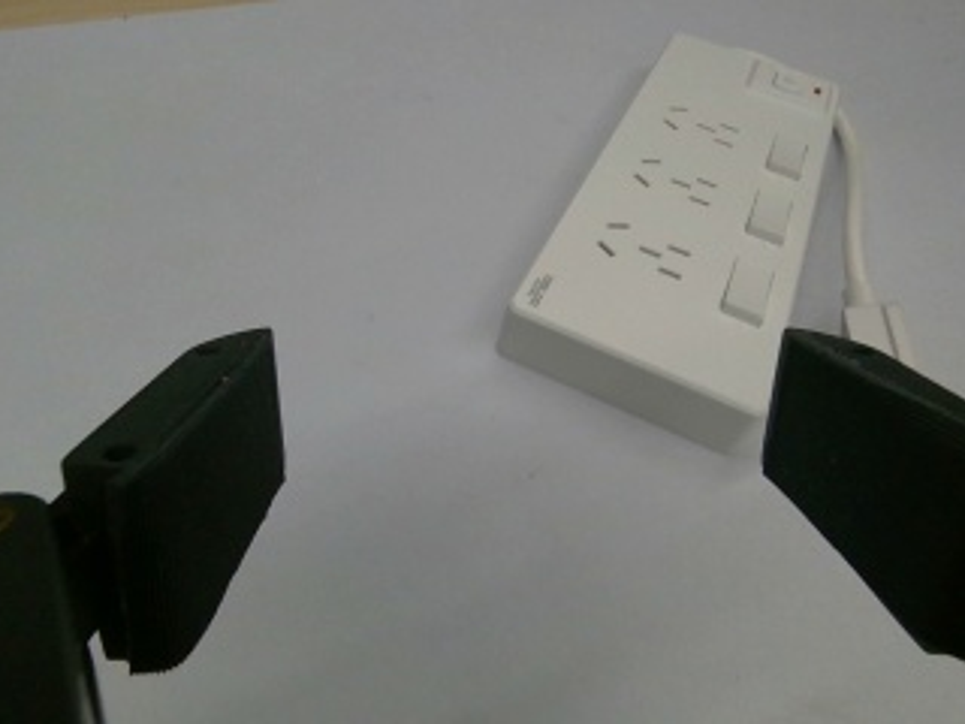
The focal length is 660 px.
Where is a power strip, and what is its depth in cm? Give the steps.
Pixel: (652, 300)
Opposite edges: (580, 190), (796, 275)
Apparent size = sqrt((796 - 580)**2 + (275 - 190)**2) = 232 px
True size ~ 8.3 cm
Depth = focal length * true size / apparent size = 660 * 8.3 / 232 = 23.6 cm
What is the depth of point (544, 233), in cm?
26.8
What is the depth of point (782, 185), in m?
0.26
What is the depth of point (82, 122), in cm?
27.9
